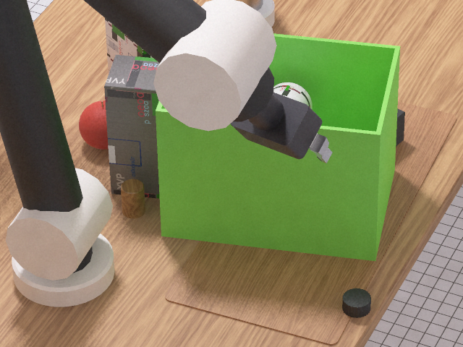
What's the camera's distance to the cylinder at (133, 199), in centimetres? The cylinder at (133, 199) lies at roughly 295 cm from the camera.
What's the camera's distance to the box at (132, 123), in centimetres? In this image, the depth of the box at (132, 123) is roughly 292 cm.
How far away from the viewer does the cap at (357, 303) sit, in centimetres? As far as I can tell, the cap at (357, 303) is 280 cm from the camera.
Point (212, 225) is how far from the camera, in centimetres? Measured from the camera, point (212, 225) is 291 cm away.
What's the distance between the box at (132, 123) and the cap at (357, 303), in centimetres? Measured point to point, the box at (132, 123) and the cap at (357, 303) are 41 cm apart.
What is the distance between point (294, 183) and the cylinder at (133, 199), measured point to point, in centimetres? Taking depth into account, point (294, 183) and the cylinder at (133, 199) are 25 cm apart.
